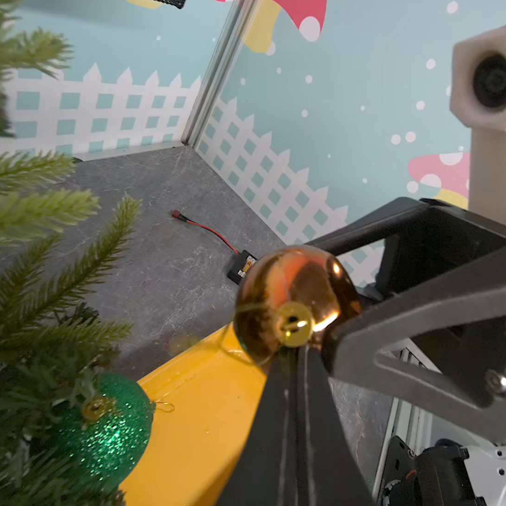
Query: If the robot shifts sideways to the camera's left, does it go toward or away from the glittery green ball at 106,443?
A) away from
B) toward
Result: B) toward
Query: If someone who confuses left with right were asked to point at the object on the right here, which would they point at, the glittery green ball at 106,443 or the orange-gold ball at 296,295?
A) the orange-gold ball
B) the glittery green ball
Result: B) the glittery green ball
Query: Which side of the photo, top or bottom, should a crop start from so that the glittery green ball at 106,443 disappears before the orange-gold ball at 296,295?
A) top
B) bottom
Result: B) bottom
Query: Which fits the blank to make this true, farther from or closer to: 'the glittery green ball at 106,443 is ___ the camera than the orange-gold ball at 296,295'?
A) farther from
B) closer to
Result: A) farther from
